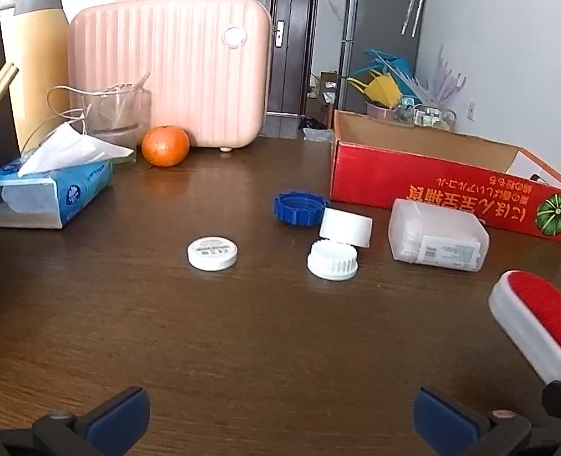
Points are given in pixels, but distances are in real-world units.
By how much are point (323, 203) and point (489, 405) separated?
0.252 meters

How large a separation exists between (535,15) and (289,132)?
2.862 metres

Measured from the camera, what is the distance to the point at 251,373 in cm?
22.4

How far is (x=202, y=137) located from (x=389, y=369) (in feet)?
1.484

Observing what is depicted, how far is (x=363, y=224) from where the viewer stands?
342 millimetres

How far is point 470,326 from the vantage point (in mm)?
276

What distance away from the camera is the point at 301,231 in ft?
1.280

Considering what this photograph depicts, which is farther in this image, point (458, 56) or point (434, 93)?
point (434, 93)

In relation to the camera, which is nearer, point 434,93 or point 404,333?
point 404,333

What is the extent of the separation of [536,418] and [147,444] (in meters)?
0.223

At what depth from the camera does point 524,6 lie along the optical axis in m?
1.270

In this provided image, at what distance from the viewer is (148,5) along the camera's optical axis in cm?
49.9

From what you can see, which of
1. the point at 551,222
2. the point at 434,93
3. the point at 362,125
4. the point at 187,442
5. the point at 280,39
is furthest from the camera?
the point at 280,39

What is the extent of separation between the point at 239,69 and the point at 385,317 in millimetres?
408

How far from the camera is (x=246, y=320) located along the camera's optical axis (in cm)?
26.6

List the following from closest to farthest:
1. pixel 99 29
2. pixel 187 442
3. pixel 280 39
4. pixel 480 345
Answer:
1. pixel 187 442
2. pixel 480 345
3. pixel 99 29
4. pixel 280 39

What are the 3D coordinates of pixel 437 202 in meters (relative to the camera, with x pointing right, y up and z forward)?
(0.176, 0.033, 0.446)

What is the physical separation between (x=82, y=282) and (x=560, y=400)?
1.054ft

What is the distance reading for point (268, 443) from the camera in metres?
0.181

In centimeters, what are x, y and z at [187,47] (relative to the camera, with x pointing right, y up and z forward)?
(-12.6, 25.3, 52.9)

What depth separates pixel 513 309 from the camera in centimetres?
20.5

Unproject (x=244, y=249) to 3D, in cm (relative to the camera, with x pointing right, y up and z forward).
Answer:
(-3.0, -1.8, 34.9)

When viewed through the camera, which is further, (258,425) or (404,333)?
(404,333)
